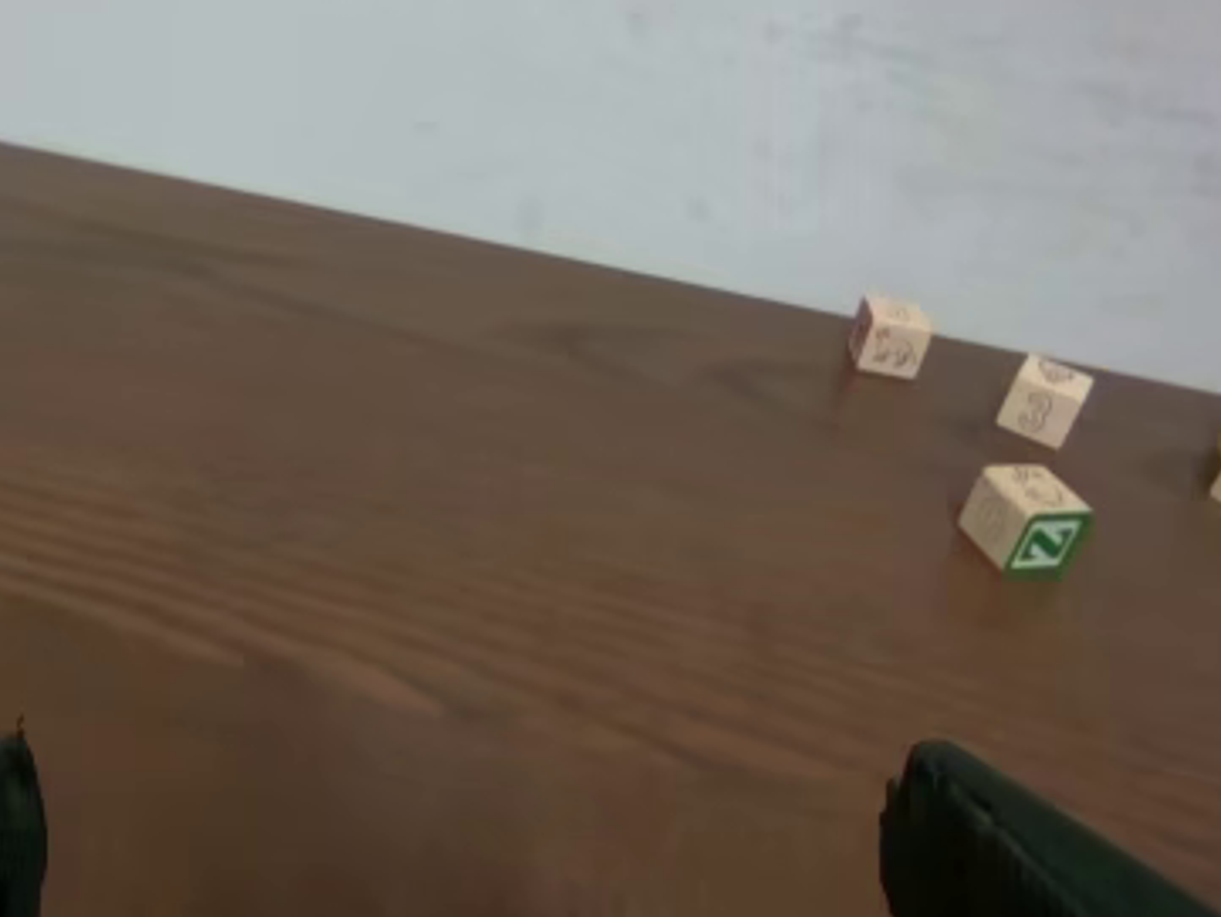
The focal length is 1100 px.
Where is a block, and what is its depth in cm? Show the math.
Pixel: (1026, 519)
Opposite edges: (979, 480), (1071, 560)
Apparent size = sqrt((1071 - 979)**2 + (560 - 480)**2) = 122 px
Actual size ~ 4.6 cm
Distance from the camera = focal length * actual size / apparent size = 1100 * 4.6 / 122 = 41.5 cm
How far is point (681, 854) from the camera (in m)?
0.295
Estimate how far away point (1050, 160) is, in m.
0.547
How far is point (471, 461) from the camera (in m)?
0.440
